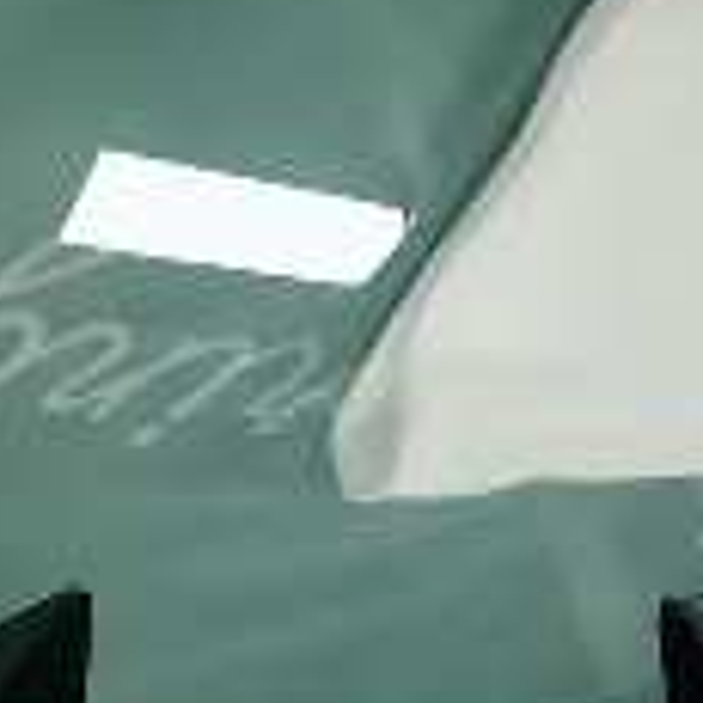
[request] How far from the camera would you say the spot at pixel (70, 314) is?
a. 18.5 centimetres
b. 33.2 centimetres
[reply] a
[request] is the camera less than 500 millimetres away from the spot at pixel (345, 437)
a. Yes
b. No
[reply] a
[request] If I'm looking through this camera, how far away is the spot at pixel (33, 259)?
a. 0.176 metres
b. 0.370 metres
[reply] a
